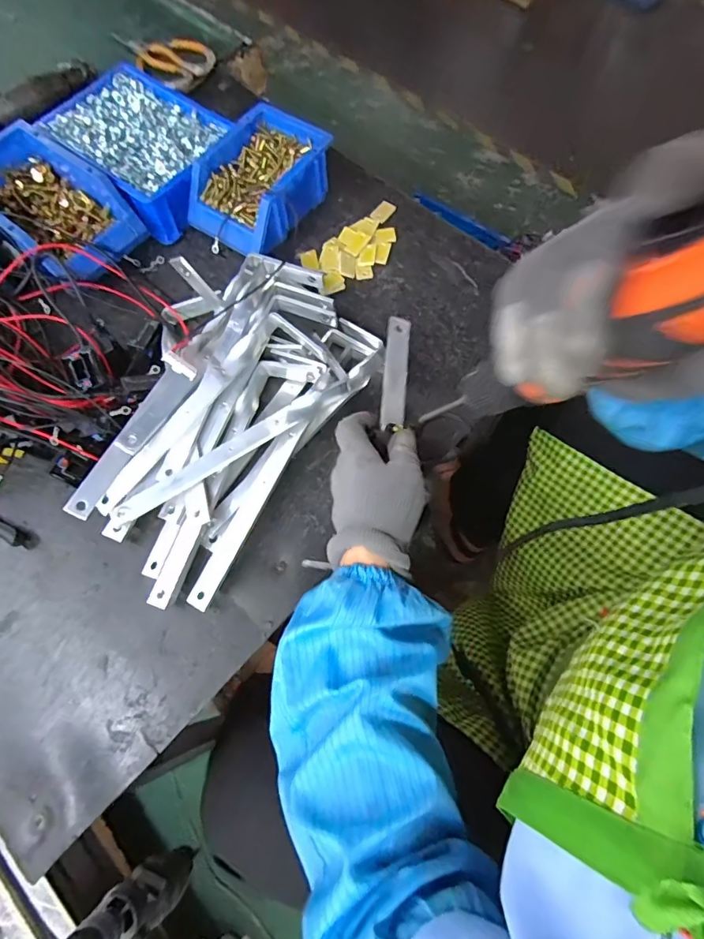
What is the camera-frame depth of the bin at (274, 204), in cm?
54.4
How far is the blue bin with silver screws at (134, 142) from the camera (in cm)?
56.5
